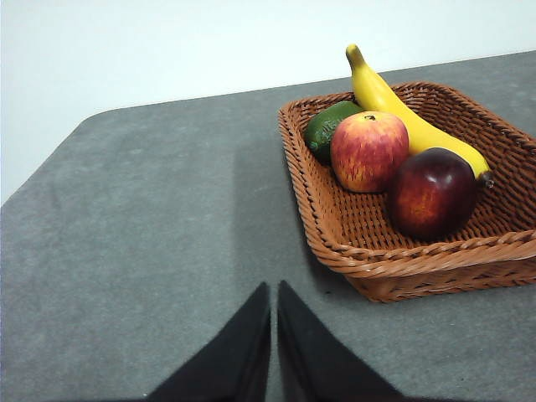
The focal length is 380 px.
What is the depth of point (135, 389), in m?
0.23
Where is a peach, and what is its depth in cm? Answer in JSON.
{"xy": [368, 151], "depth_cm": 32.1}
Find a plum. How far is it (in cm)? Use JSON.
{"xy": [431, 193], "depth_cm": 26.5}
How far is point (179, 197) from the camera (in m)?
0.41
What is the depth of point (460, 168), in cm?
26.5
